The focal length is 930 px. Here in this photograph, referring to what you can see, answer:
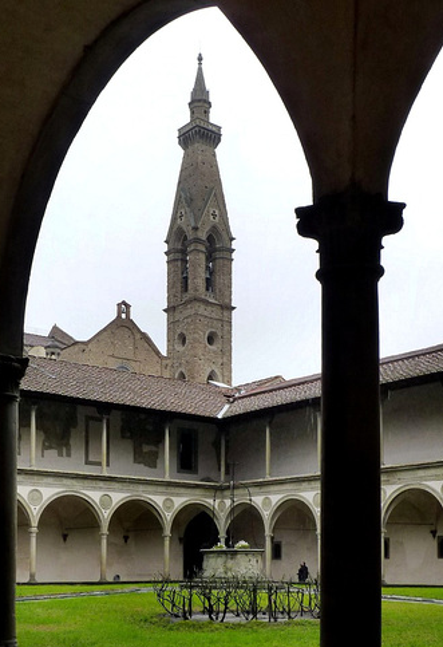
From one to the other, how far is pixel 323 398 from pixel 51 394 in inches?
993

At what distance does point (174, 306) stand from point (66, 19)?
48.2 metres

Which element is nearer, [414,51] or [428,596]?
[414,51]

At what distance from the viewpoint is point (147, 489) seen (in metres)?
31.3

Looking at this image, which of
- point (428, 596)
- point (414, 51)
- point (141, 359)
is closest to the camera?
point (414, 51)

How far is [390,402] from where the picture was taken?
29849 millimetres

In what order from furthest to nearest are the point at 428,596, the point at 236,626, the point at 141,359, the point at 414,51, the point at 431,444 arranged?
the point at 141,359, the point at 431,444, the point at 428,596, the point at 236,626, the point at 414,51

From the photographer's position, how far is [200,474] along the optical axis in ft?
113

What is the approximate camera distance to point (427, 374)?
26.9 metres

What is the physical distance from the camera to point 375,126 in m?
4.75

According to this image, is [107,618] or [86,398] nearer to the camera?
[107,618]

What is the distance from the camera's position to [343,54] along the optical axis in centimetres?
470

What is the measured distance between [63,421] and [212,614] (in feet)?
59.9

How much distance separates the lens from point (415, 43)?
4.84 m

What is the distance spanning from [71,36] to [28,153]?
41.5 inches

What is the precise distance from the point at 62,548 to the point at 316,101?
93.8 ft

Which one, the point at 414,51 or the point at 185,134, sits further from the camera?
the point at 185,134

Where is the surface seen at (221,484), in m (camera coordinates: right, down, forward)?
(0.00, 5.84, 33.53)

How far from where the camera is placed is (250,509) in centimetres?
3489

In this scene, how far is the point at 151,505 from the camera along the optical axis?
3133 centimetres

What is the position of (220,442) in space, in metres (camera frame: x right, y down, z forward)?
(-0.06, 4.56, 35.32)

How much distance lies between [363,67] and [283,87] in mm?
456

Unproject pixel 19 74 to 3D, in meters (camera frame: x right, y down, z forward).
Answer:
(-1.62, -1.99, 7.41)
